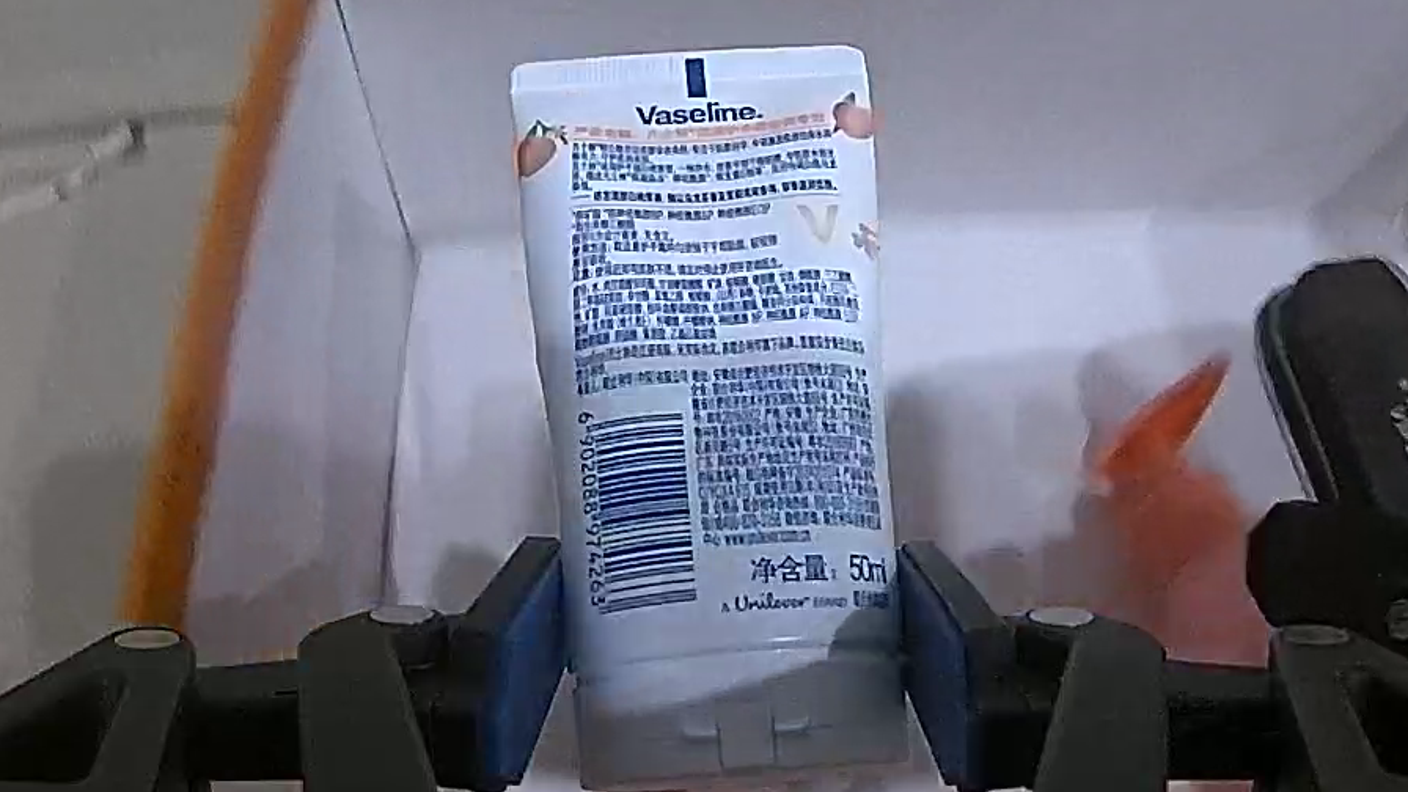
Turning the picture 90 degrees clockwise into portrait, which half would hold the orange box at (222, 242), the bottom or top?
Top

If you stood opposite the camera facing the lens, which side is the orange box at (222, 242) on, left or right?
Right

